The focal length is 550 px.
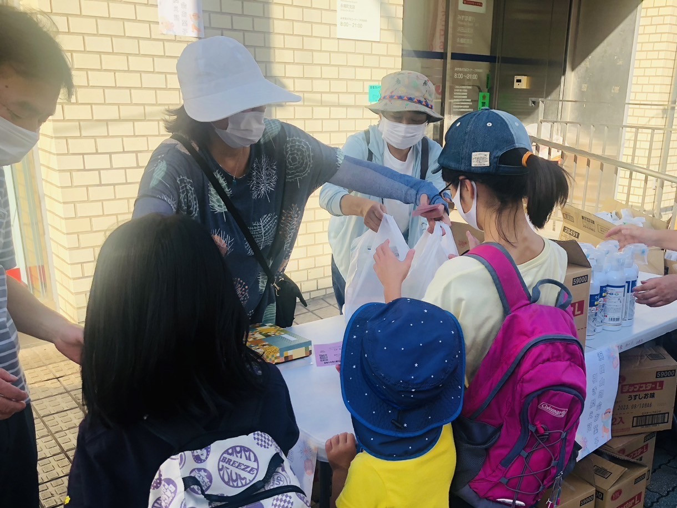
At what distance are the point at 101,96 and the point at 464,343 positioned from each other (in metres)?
3.18

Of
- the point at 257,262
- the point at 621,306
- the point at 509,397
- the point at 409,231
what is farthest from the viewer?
the point at 409,231

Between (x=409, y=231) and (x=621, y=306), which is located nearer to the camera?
(x=621, y=306)

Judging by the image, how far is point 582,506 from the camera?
2.12 metres

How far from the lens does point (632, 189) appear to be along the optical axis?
7.20 meters

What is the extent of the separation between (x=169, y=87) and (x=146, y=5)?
0.54 meters

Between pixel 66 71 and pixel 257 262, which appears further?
pixel 257 262

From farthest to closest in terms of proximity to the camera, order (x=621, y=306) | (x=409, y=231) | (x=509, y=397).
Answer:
(x=409, y=231)
(x=621, y=306)
(x=509, y=397)

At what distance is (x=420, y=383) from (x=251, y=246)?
0.91m

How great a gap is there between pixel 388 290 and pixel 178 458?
860 millimetres

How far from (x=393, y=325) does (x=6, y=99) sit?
1160 mm

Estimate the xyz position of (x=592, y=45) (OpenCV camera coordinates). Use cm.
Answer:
(327, -268, 710)

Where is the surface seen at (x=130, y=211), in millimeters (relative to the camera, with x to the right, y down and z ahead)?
(-1464, -301, 3893)

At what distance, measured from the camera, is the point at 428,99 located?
9.22 feet

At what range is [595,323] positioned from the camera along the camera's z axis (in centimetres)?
231

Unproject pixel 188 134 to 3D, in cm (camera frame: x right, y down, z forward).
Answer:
(-49, -39, 181)

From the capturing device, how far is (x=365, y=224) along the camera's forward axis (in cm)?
245

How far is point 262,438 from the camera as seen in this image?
1.04 meters

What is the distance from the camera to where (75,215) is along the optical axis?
3.66m

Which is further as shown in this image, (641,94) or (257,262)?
(641,94)

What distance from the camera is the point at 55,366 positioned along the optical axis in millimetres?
3699

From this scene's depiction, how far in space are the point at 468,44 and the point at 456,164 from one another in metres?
5.34

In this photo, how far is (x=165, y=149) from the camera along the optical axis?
1.75m
